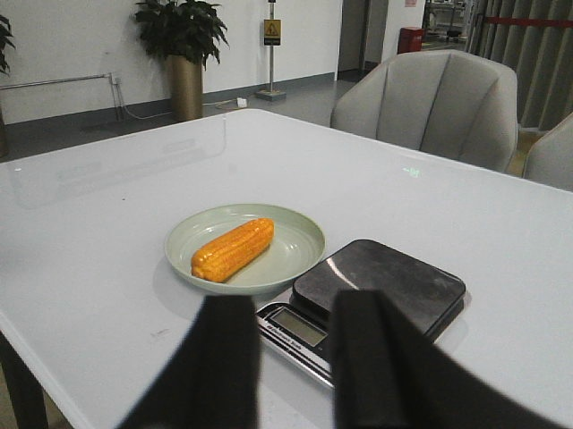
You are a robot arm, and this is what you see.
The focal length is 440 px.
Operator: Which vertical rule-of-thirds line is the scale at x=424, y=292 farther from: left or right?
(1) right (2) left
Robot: (2)
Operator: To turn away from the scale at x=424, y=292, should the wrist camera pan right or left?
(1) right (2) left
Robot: (2)
